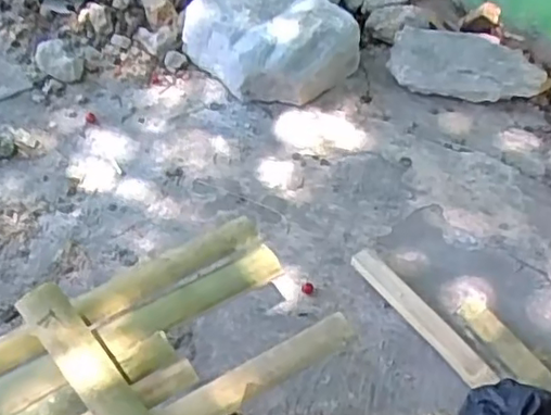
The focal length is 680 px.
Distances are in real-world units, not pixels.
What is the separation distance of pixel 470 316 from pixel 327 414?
20.4 centimetres

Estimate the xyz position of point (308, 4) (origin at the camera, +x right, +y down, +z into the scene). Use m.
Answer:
(0.054, -0.324, 1.104)

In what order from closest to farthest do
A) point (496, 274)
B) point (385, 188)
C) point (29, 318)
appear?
point (29, 318) → point (496, 274) → point (385, 188)

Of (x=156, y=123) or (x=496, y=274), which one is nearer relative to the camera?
(x=496, y=274)

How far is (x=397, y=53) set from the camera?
1.091m

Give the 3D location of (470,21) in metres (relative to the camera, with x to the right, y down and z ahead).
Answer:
(0.336, -0.320, 1.170)

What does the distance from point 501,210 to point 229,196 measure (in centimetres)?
37.7

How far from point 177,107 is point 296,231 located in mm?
334

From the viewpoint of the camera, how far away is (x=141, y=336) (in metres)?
0.595

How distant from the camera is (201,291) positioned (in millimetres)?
621

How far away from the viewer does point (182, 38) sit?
1.175 metres

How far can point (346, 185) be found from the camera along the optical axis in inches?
37.64

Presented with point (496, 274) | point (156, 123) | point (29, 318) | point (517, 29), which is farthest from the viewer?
point (517, 29)

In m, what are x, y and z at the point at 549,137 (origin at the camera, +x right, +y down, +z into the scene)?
(0.431, -0.110, 1.057)

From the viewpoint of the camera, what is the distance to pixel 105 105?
1090 mm

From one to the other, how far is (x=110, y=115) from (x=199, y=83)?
0.520ft

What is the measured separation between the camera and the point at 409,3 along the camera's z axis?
1.208 meters

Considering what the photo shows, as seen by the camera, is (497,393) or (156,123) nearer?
(497,393)

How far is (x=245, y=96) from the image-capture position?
1094mm

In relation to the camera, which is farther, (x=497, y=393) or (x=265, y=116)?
(x=265, y=116)

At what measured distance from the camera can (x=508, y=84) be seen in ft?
3.525

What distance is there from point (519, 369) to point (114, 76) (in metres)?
0.783

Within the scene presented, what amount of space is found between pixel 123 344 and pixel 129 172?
44.6cm
